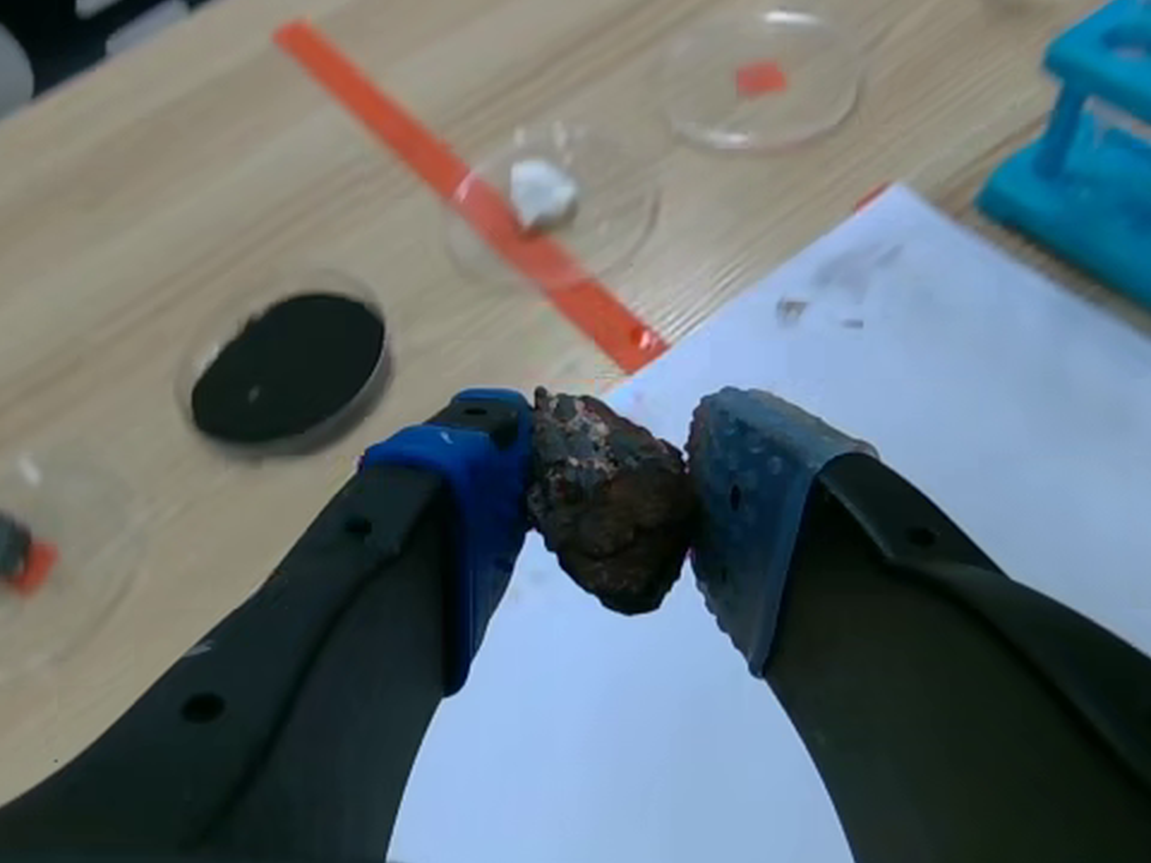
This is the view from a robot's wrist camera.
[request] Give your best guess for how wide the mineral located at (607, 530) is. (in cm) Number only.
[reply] 2.4
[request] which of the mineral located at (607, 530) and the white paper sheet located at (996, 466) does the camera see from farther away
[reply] white paper sheet
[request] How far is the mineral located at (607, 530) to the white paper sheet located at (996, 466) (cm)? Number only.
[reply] 22.0
